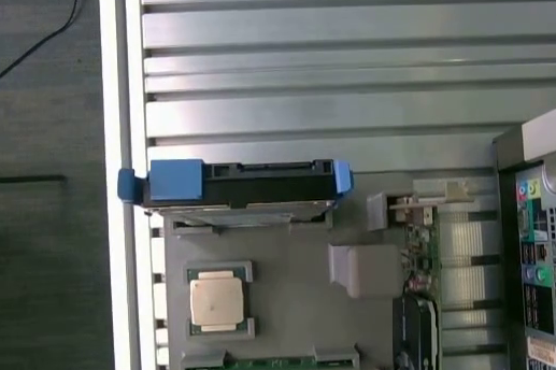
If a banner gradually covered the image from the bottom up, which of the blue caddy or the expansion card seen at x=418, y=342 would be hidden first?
the expansion card
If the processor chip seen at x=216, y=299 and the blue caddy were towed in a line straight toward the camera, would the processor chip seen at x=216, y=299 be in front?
no
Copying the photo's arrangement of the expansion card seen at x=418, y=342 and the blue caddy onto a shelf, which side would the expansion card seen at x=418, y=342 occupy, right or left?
right
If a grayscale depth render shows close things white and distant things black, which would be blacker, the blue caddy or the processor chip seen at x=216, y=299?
the processor chip
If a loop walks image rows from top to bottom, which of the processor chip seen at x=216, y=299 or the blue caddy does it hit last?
the processor chip
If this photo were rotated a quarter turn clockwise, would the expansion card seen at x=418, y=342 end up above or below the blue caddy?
below
